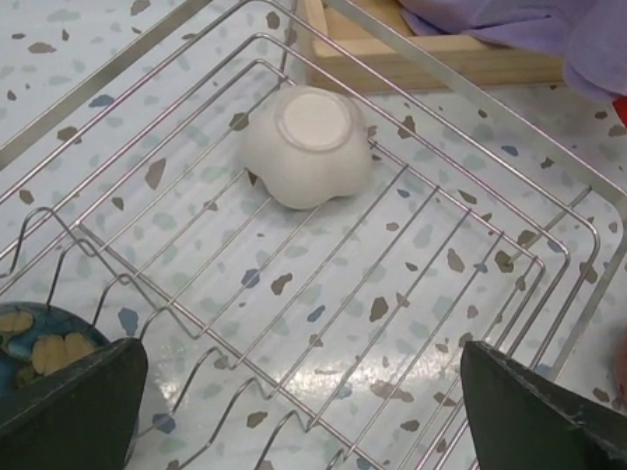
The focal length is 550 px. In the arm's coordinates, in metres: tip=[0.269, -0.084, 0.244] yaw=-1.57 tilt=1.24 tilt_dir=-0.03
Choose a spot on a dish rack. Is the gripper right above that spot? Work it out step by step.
Dish rack: pixel (303, 460)
Going straight down, the gripper lands at: (274, 433)
Gap right in the picture: about 0.019 m
Gap up in the picture: about -0.017 m
Picture right, in the arm's axes = (cos(yaw), sin(yaw)) = (cos(-1.57), sin(-1.57)) = (0.001, -1.000)
Picture up, in the arm's axes = (-sin(yaw), cos(yaw)) = (1.000, 0.001)
Move = gap right * picture right + gap up * picture up = 0.019 * (0.001, -1.000) + (-0.017) * (1.000, 0.001) = (-0.017, -0.019) m
Target = tip + move = (0.269, -0.084) + (-0.017, -0.019) = (0.252, -0.103) m
Length of the move = sqrt((-0.017)^2 + (-0.019)^2) = 0.025 m
Lined up (within 0.02 m)? 0.025 >= 0.02, so no
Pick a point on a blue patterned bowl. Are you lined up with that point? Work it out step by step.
Blue patterned bowl: pixel (2, 347)
Going straight down, the gripper lands at: (274, 433)
Gap right in the picture: about -0.129 m
Gap up in the picture: about 0.024 m
Picture right, in the arm's axes = (cos(yaw), sin(yaw)) = (cos(-1.57), sin(-1.57)) = (0.001, -1.000)
Picture up, in the arm's axes = (-sin(yaw), cos(yaw)) = (1.000, 0.001)
Move = gap right * picture right + gap up * picture up = -0.129 * (0.001, -1.000) + 0.024 * (1.000, 0.001) = (0.024, 0.129) m
Target = tip + move = (0.269, -0.084) + (0.024, 0.129) = (0.293, 0.045) m
Length of the move = sqrt(0.024^2 + 0.129^2) = 0.131 m
Lined up (within 0.02 m)? 0.131 >= 0.02, so no
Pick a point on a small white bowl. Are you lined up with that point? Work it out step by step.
Small white bowl: pixel (305, 148)
Going straight down, the gripper lands at: (274, 433)
Gap right in the picture: about 0.011 m
Gap up in the picture: about 0.177 m
Picture right, in the arm's axes = (cos(yaw), sin(yaw)) = (cos(-1.57), sin(-1.57)) = (0.001, -1.000)
Picture up, in the arm's axes = (-sin(yaw), cos(yaw)) = (1.000, 0.001)
Move = gap right * picture right + gap up * picture up = 0.011 * (0.001, -1.000) + 0.177 * (1.000, 0.001) = (0.177, -0.011) m
Target = tip + move = (0.269, -0.084) + (0.177, -0.011) = (0.446, -0.095) m
Length of the move = sqrt(0.177^2 + (-0.011)^2) = 0.177 m
Lined up (within 0.02 m)? 0.177 >= 0.02, so no
